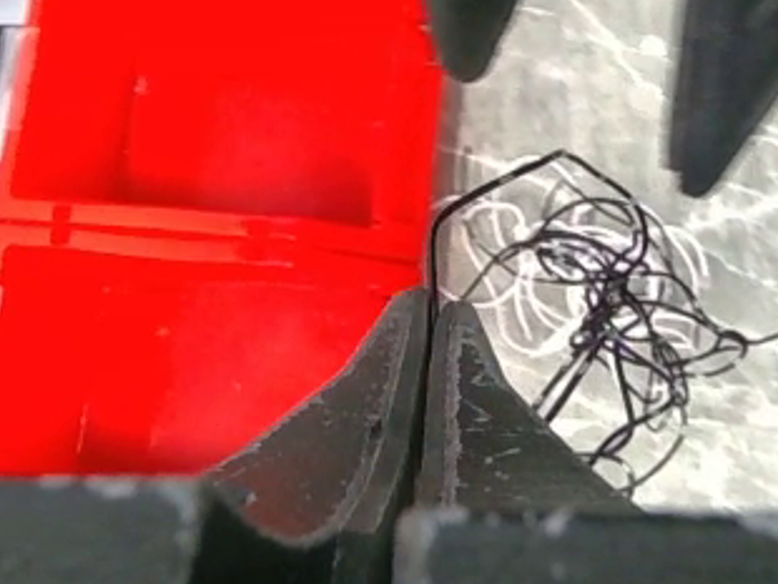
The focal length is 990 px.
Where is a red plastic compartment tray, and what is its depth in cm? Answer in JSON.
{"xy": [199, 96], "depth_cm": 49.1}
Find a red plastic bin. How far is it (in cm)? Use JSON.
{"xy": [126, 357], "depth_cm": 47.4}
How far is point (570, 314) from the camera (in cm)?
44.3
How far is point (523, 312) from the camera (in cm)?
44.7
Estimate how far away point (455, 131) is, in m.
0.466
